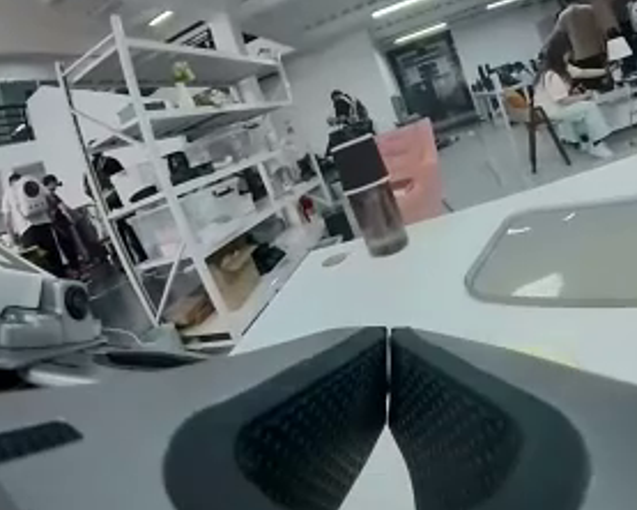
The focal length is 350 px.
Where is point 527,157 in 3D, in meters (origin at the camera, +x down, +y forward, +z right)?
(-0.955, 3.104, 2.180)

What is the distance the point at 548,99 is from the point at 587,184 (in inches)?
106.97

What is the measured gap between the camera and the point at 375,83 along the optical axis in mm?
4905

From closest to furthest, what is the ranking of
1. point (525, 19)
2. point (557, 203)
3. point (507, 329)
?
point (507, 329), point (557, 203), point (525, 19)

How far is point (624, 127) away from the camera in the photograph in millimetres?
2509

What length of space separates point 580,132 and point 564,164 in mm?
423

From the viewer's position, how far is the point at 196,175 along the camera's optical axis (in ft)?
6.55

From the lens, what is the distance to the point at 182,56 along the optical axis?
6.659ft

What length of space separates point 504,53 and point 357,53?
2.36 meters

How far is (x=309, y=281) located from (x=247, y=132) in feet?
7.45

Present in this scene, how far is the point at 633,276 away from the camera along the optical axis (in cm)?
27.5

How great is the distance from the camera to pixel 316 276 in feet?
2.22

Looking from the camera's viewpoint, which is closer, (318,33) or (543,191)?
(543,191)

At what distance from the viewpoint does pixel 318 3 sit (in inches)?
157.54

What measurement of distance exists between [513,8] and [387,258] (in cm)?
553.6

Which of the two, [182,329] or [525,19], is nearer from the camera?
[182,329]

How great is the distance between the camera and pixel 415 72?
182.50 inches

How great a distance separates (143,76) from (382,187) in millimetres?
2344

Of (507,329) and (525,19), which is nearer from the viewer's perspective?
(507,329)

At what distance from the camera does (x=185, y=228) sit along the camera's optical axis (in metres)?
1.84

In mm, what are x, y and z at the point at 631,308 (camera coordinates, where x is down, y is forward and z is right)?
(69, 251, 283)

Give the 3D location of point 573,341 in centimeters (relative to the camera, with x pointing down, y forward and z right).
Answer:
(9.1, 26.9, 22.3)

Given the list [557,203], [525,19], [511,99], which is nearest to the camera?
[557,203]
